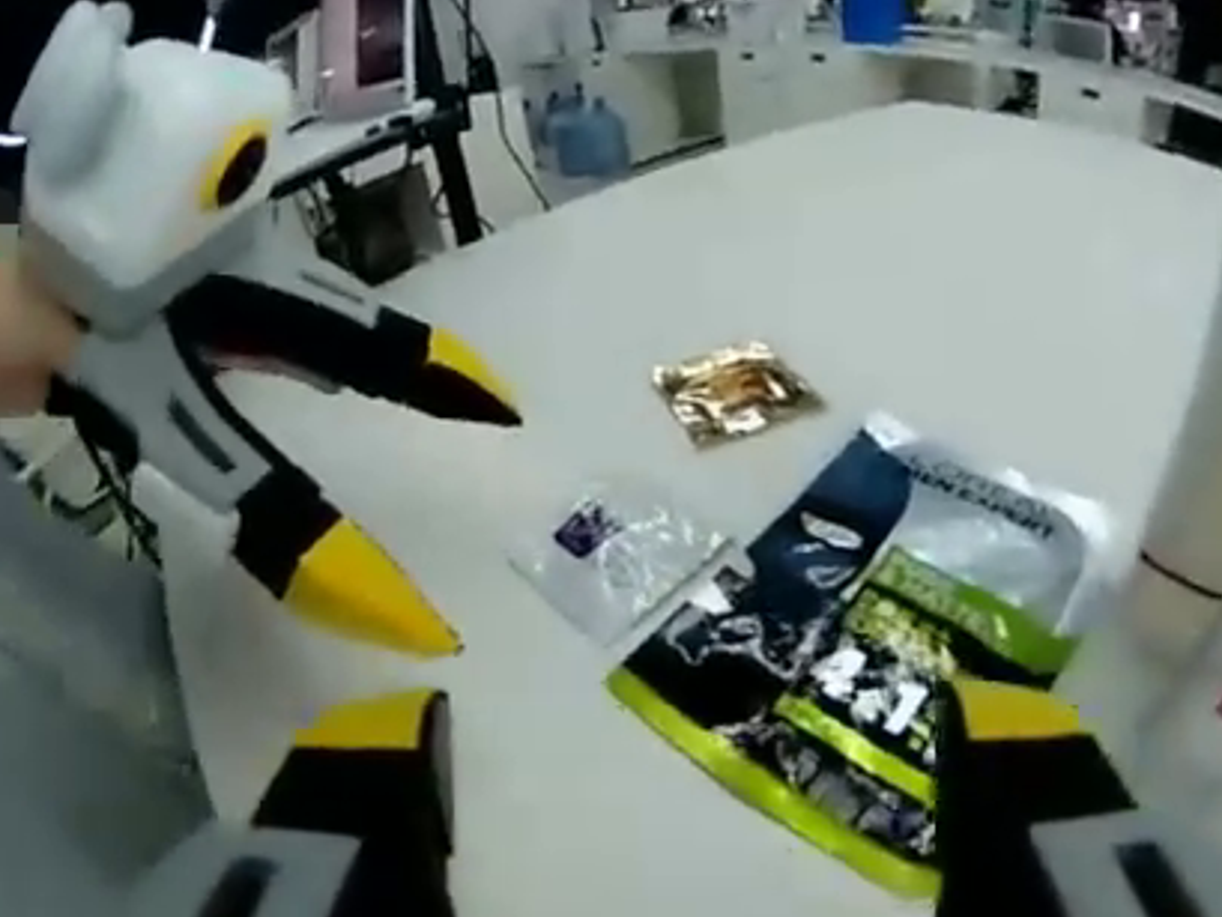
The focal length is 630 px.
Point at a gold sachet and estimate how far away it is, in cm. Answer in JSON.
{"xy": [736, 392], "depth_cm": 29.4}
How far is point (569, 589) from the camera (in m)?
0.209
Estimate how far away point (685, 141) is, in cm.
362.5
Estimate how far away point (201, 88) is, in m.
0.101
